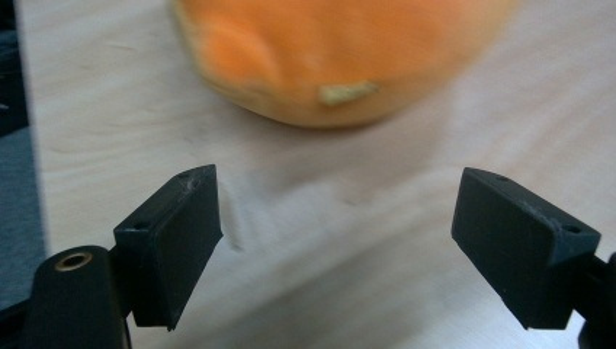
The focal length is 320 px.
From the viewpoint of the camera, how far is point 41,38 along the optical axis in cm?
20.8

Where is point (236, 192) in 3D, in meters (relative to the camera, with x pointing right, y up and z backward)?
(-0.035, -0.009, -0.153)

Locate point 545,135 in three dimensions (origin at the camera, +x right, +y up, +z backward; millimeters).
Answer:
(117, 19, -154)

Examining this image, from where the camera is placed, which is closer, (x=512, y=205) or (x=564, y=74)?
(x=512, y=205)

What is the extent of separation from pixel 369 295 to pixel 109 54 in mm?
208

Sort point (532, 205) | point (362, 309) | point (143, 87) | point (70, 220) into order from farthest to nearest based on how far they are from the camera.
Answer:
point (143, 87)
point (70, 220)
point (362, 309)
point (532, 205)

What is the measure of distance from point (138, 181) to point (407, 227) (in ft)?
0.437

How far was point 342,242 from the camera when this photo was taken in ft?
0.458

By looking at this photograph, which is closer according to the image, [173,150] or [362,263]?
[362,263]

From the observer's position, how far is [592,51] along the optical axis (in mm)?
173

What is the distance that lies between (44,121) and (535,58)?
0.279 m

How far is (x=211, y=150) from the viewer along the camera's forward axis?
0.537 feet

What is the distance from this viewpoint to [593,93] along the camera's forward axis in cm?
16.2

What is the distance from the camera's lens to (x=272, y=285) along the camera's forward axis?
0.440 feet

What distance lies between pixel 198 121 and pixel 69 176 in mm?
72

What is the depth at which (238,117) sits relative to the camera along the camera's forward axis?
0.171m

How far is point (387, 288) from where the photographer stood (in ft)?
0.428

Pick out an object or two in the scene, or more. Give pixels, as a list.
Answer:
- plush toy [342, 58]
